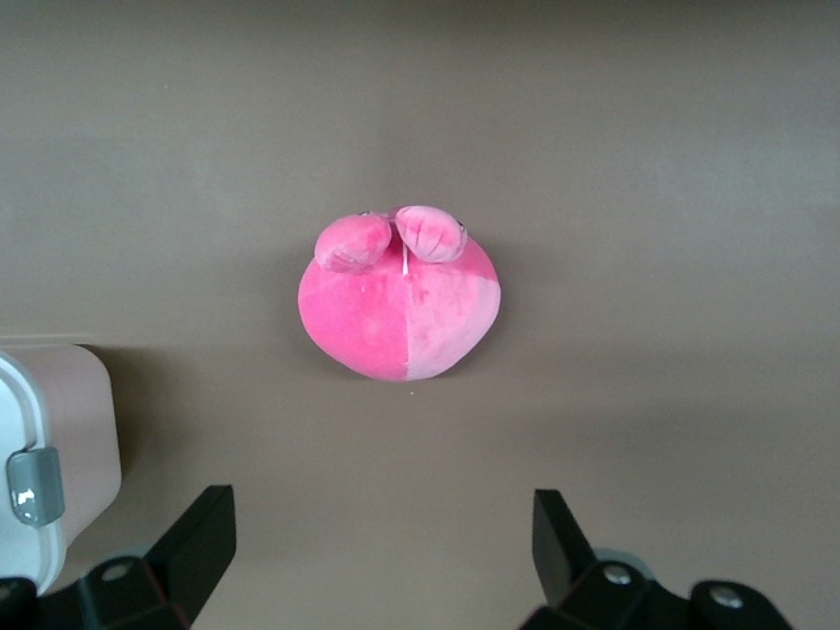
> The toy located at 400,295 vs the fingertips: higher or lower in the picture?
Higher
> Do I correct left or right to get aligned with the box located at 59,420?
left
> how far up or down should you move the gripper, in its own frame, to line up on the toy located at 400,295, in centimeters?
4.8 up
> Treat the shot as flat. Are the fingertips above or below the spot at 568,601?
Above
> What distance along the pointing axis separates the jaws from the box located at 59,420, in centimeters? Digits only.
28.4
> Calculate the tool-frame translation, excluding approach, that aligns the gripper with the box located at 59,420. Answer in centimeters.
31.3 left and 6.6 down
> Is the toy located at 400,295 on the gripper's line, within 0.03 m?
No
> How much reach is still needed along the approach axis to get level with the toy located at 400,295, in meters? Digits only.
0.251
